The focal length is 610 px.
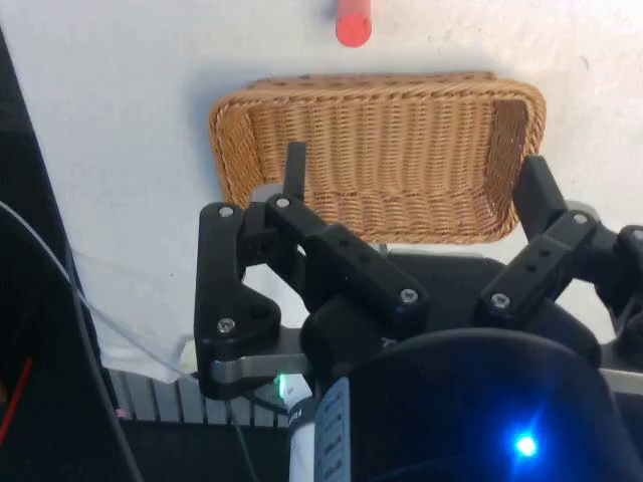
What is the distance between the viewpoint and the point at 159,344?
0.896 metres

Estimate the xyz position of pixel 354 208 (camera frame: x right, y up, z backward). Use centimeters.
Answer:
(3.4, 4.8, -66.9)

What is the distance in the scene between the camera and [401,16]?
1.767 ft

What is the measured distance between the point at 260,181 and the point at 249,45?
0.476 feet

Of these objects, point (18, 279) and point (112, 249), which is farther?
point (18, 279)

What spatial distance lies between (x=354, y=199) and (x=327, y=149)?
72mm

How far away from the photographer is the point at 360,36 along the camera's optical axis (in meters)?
0.488

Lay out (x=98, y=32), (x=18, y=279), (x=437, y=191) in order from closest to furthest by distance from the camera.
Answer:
(x=98, y=32) → (x=437, y=191) → (x=18, y=279)

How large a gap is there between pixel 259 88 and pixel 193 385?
587mm

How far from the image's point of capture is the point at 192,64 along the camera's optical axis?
1.888ft

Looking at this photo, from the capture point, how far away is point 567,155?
644 mm

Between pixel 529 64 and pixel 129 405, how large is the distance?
815 mm

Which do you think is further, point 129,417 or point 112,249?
point 129,417

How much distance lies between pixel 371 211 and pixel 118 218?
297 millimetres

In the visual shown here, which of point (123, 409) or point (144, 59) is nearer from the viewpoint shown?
point (144, 59)

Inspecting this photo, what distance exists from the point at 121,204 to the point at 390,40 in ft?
1.162

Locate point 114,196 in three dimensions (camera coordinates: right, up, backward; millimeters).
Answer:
(-236, 63, -693)

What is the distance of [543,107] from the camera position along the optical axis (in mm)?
532

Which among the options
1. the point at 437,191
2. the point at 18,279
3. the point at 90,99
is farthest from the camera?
the point at 18,279

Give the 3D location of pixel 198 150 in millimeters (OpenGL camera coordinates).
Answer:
(-132, 107, -646)

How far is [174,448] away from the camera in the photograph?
106.0cm

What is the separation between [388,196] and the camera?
66.7cm

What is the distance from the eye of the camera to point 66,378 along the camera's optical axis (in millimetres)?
1512
